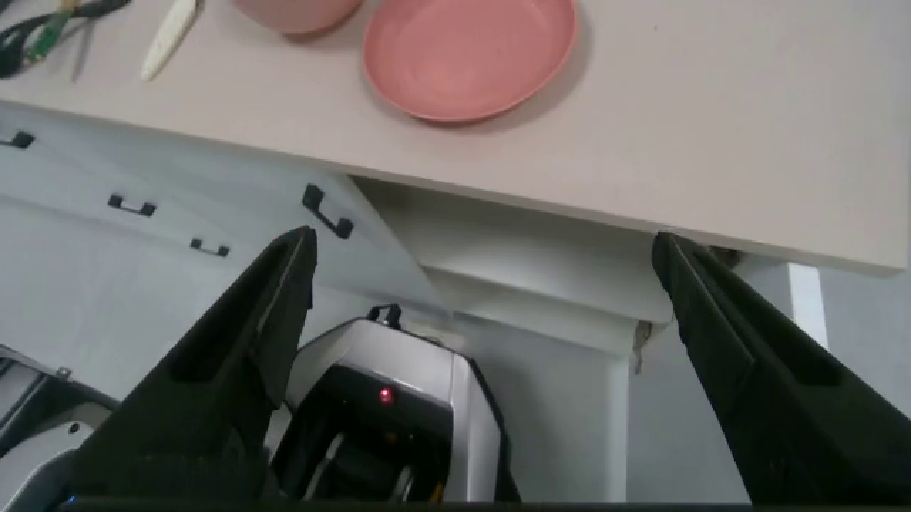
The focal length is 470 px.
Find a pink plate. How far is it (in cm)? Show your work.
Position in the image: (463, 56)
Edge pixels: (365, 61), (564, 61)
Span in pixels = 564 - 365 = 199 px
Real span: about 16.3 cm
Depth = focal length * real span / span in pixels = 470 * 16.3 / 199 = 38.5 cm
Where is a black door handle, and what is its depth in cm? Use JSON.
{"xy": [311, 201], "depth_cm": 49.1}
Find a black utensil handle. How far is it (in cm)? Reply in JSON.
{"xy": [116, 204], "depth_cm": 92.4}
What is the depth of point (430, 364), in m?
1.021
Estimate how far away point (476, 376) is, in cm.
99.1
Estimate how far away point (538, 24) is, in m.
0.388
